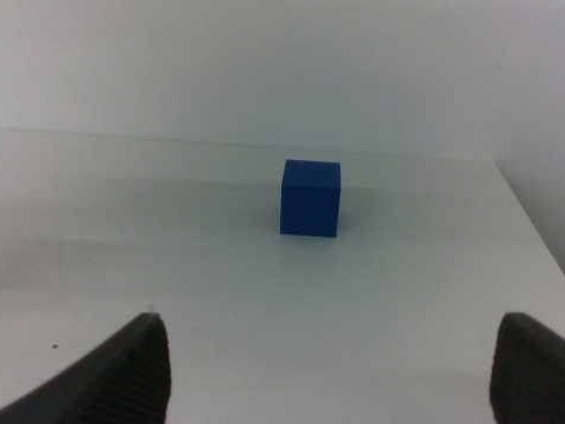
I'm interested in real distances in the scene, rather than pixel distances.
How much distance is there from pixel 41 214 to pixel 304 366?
0.29 meters

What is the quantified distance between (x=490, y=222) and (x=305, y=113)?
0.802ft

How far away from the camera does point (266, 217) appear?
1.654 feet

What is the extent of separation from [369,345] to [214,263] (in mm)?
145

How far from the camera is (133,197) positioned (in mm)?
524

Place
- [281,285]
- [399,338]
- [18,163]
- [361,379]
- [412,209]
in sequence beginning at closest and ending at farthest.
[361,379] < [399,338] < [281,285] < [412,209] < [18,163]

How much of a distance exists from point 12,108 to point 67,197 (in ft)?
0.67

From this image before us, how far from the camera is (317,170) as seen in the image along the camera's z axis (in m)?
0.48

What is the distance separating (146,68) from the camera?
611 millimetres

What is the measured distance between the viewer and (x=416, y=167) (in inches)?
24.40

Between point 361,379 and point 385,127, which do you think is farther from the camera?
point 385,127

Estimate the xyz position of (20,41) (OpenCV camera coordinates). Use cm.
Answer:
(-29.2, -19.0, 60.4)

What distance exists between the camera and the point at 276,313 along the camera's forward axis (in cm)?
38.3

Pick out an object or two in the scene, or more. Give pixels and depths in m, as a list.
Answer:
- blue cube [311, 197]: 0.456 m

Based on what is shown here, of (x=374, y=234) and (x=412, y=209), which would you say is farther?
(x=412, y=209)

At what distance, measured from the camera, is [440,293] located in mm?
412

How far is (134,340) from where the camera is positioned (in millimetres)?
101

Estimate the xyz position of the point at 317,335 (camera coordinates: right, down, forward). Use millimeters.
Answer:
(24, 85, 366)
